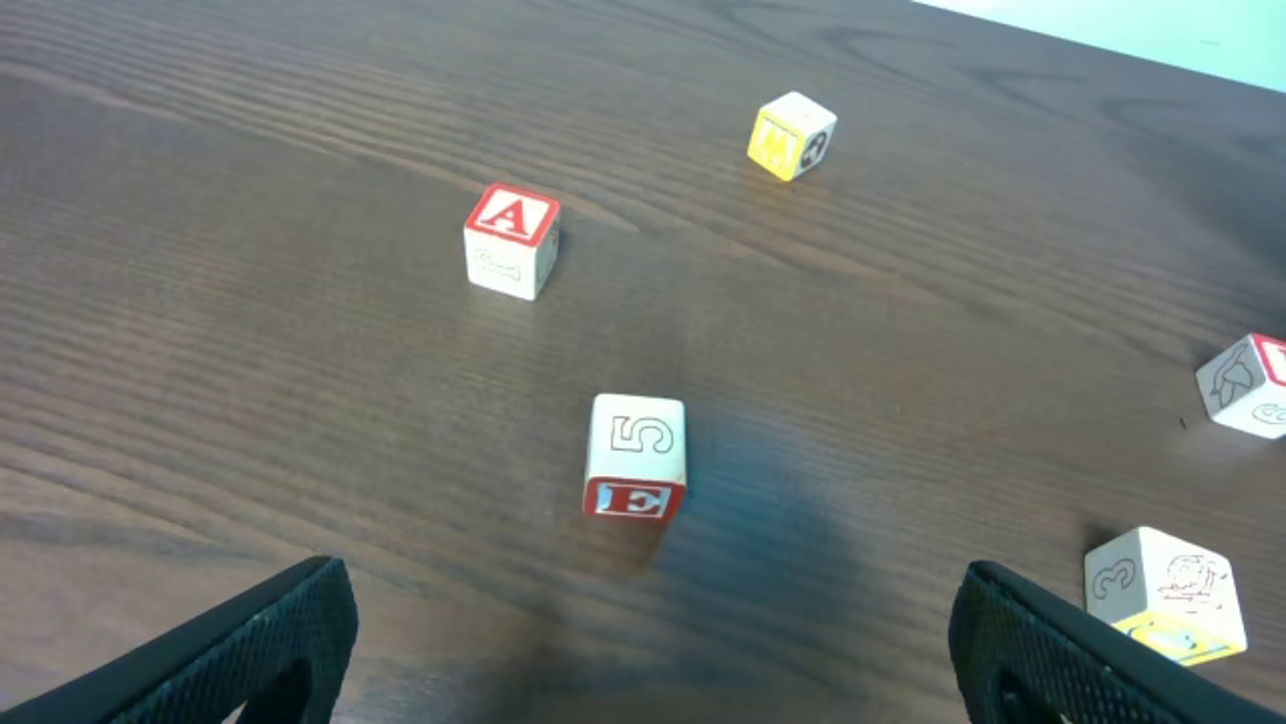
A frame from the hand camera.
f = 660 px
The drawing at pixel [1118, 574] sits twenty-two centimetres from the camera.
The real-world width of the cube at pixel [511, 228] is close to four centimetres.
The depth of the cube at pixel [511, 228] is twenty-five centimetres.
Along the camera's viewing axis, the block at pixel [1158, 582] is twenty centimetres out.
